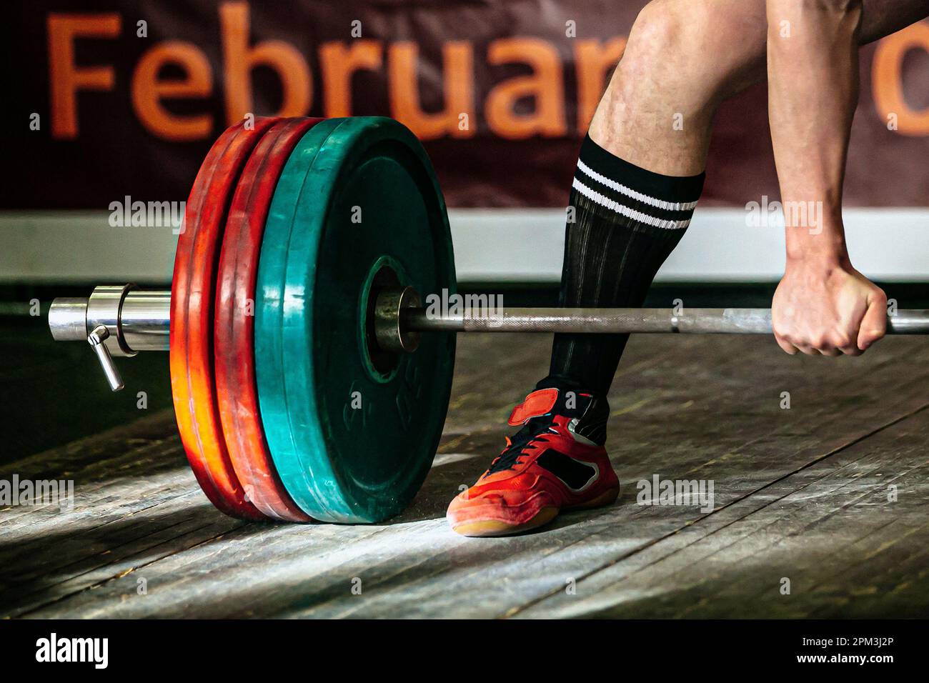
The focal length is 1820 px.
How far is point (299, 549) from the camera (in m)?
2.028
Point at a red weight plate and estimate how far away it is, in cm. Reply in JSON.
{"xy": [244, 322], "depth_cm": 194.8}
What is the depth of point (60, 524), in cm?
214.3
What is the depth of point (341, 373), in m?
2.033
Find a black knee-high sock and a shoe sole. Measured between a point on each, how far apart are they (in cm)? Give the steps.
Black knee-high sock: pixel (614, 253), depth ≈ 215.9 cm
Shoe sole: pixel (532, 523), depth ≈ 206.2 cm
Offset in the image plane ≈ 32.6 cm
Depth offset = 215.9 − 206.2 = 9.7 cm
Total distance = √(offset in the image plane² + depth offset²) = √(32.6² + 9.7²) = 34.0 cm
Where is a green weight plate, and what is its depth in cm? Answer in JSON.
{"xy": [321, 321], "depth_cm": 198.4}
